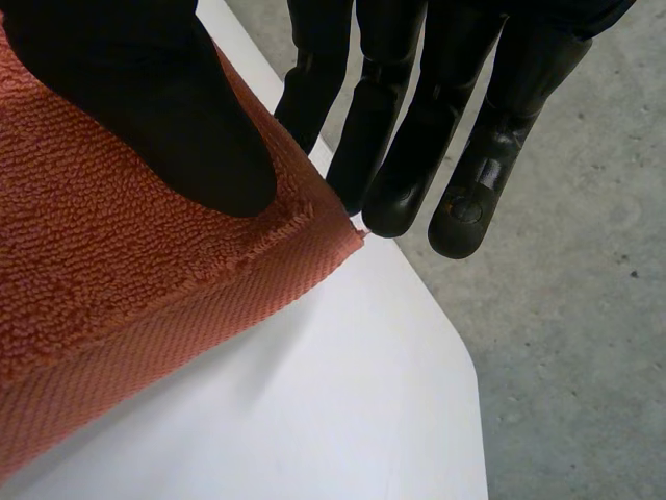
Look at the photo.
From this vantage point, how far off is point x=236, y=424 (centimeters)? Approx. 16.1 cm.
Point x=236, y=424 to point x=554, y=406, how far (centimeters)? Approx. 51.9 cm.
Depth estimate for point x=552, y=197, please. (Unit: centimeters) Approx. 46.5 cm.
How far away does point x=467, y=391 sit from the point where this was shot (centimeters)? Approx. 44.2 cm.
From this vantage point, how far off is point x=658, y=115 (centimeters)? Approx. 41.6 cm.
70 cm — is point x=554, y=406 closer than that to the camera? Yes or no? Yes.
